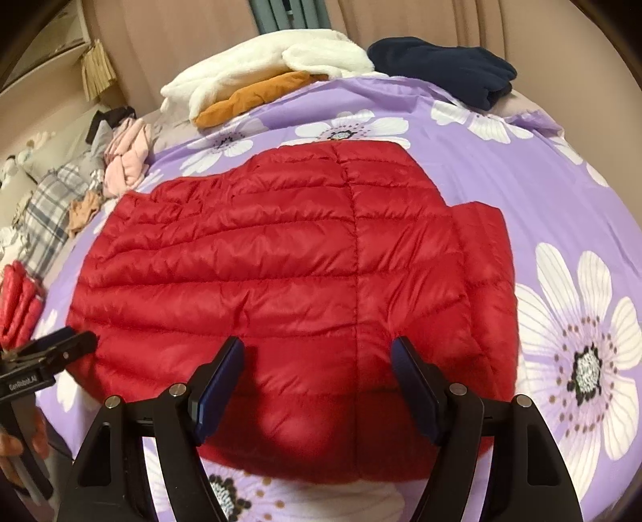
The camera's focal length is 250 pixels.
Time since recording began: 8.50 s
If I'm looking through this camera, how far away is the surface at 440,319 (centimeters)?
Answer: That's 11.2 centimetres.
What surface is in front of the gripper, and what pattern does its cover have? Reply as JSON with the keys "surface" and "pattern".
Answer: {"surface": "bed", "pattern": "large white flowers on purple"}
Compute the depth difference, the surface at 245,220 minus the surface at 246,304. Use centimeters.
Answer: The gap is 2.2 centimetres.
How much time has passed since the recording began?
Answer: 8.50 s have passed since the recording began.
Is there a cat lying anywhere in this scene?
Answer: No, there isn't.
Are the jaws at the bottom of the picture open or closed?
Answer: Open
